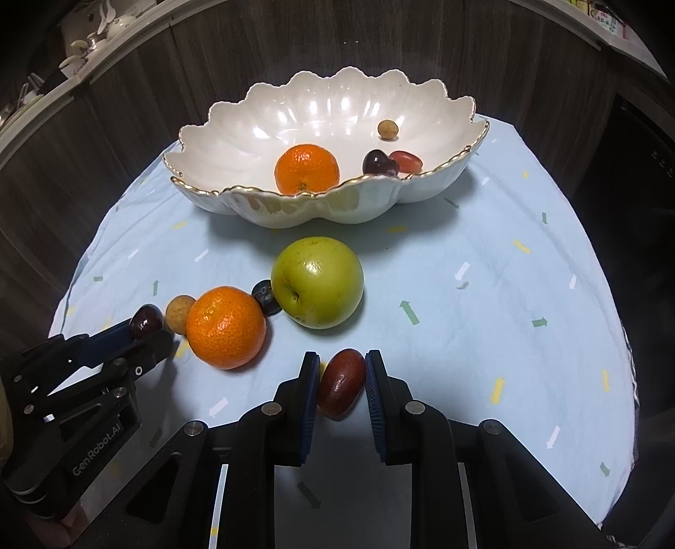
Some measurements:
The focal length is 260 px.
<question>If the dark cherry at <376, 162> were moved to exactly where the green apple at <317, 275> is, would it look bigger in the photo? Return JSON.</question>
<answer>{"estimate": "yes"}</answer>
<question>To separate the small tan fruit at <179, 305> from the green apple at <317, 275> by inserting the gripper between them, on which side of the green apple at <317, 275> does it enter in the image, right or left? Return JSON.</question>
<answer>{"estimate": "left"}</answer>
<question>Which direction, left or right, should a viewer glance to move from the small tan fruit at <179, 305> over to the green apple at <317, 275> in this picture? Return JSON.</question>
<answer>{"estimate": "right"}</answer>
